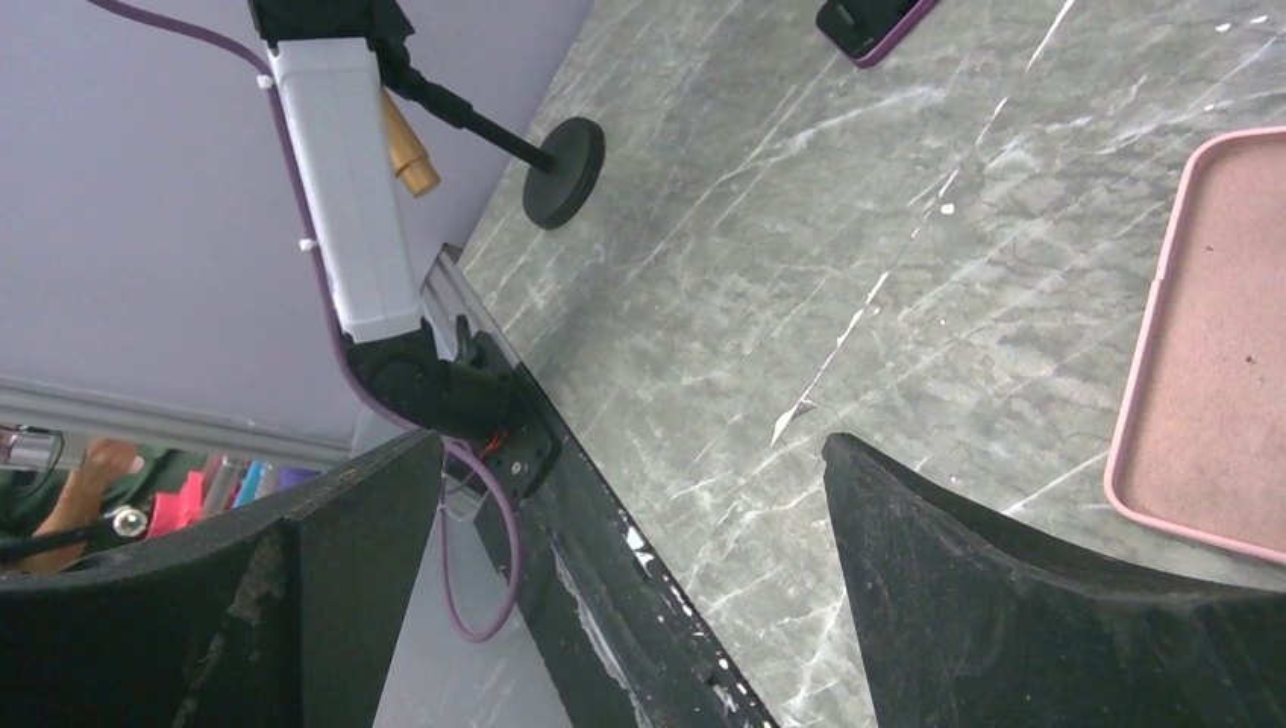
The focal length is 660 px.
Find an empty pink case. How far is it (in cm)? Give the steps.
Pixel: (1215, 332)
Edge pixels: (1195, 150), (1195, 539)
Size in pixels = 539 - 150 = 389 px
True size ~ 14.6 cm
Depth = focal length * true size / size in pixels = 660 * 14.6 / 389 = 24.8 cm
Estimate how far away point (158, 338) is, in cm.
68.0
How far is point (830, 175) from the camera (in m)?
0.393
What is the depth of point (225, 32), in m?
0.590
